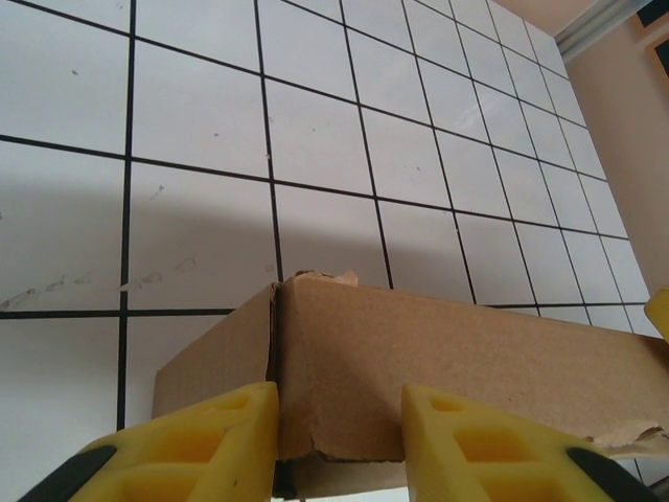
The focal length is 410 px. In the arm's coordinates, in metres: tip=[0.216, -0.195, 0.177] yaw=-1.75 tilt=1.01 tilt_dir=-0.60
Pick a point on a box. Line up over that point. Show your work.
Box: pixel (340, 344)
Where the gripper would land: (338, 403)
Error right in the image ≈ 0.002 m
Error up in the image ≈ 0.014 m
Image right, in the arm's axes = (cos(yaw), sin(yaw)) = (cos(-1.75), sin(-1.75)) = (-0.178, -0.984)
Image up, in the arm's axes = (-sin(yaw), cos(yaw)) = (0.984, -0.178)
Move = error right * image right + error up * image up = 0.002 * (-0.178, -0.984) + 0.014 * (0.984, -0.178) = (0.013, -0.004) m
New position = tip + move = (0.216, -0.195) + (0.013, -0.004) = (0.229, -0.199) m
Length of the move = sqrt(0.013^2 + (-0.004)^2) = 0.014 m
Lined up to begin with (within 0.02 m)? 0.014 < 0.02, so yes
